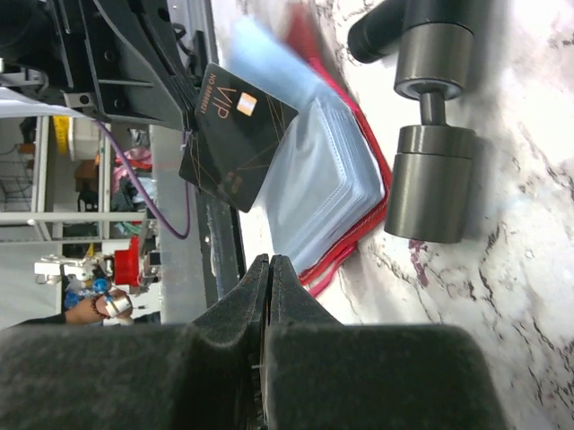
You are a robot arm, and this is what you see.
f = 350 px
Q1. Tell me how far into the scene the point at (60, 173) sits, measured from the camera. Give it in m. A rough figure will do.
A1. 2.2 m

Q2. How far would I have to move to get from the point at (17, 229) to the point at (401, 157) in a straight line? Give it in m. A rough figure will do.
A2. 2.6 m

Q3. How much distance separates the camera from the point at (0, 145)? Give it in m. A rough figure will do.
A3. 2.0 m

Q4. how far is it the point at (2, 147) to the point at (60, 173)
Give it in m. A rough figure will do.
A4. 0.3 m

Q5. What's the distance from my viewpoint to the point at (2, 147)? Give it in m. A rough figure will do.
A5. 2.0 m

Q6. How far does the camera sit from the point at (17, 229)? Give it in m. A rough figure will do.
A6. 2.1 m

